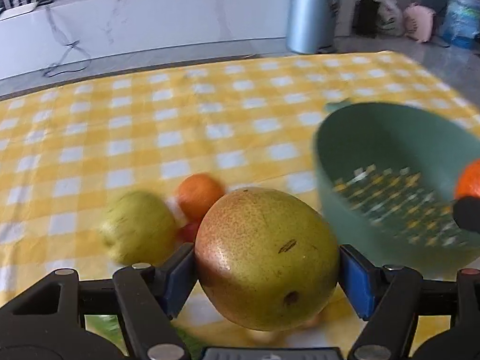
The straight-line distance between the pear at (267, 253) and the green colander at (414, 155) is 311 mm.
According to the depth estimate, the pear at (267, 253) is 119 mm from the camera.
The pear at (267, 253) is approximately 54 mm in width.
